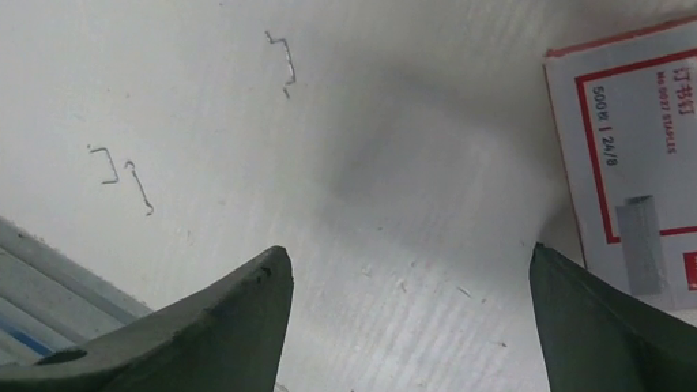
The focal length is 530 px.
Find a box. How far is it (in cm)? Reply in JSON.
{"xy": [647, 105], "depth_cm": 12.8}
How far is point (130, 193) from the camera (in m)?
0.19
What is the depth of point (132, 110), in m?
0.18
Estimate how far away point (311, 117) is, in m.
0.16
